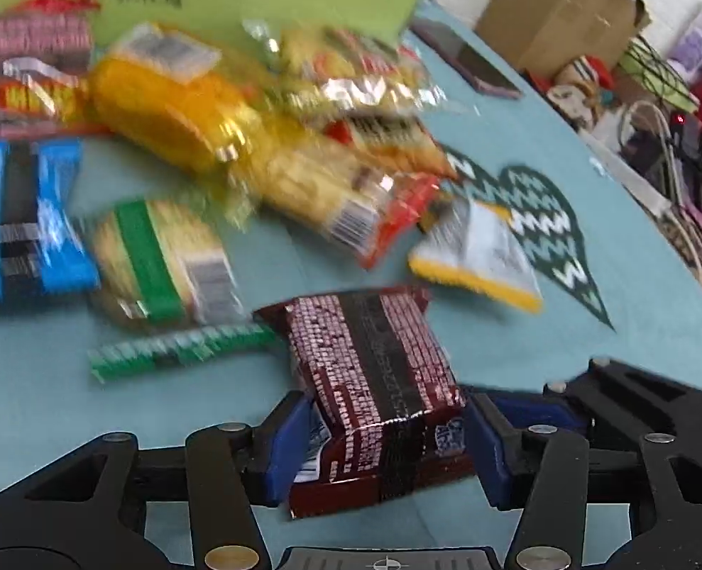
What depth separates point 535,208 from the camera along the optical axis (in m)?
0.37

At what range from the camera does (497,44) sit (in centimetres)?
91.8

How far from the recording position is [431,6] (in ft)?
2.27

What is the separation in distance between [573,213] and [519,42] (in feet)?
2.08

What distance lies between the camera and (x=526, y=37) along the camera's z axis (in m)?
0.86

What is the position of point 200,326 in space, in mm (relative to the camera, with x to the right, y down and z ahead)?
(-52, 14, 177)

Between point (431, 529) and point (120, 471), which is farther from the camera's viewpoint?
point (431, 529)

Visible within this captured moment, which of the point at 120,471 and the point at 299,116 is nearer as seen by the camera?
the point at 120,471

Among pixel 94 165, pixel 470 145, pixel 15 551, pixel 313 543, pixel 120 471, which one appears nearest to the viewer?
pixel 15 551

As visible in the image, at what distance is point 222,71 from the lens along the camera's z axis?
0.693 ft

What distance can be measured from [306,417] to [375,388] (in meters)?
0.04

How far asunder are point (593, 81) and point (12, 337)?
1025mm

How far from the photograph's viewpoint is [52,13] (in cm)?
22.9

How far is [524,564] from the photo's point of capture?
59 millimetres

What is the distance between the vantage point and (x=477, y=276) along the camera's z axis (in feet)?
0.80

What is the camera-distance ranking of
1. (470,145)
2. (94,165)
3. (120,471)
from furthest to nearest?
(470,145)
(94,165)
(120,471)

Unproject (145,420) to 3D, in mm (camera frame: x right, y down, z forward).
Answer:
(-67, 43, 158)

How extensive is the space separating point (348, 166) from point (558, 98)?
0.78 meters

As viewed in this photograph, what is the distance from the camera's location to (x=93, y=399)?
6.08 inches

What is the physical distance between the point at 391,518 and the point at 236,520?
111 millimetres

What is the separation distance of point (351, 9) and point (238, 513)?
0.33m

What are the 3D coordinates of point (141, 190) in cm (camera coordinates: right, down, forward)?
(-9.4, -4.2, 22.3)

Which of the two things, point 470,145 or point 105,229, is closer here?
point 105,229
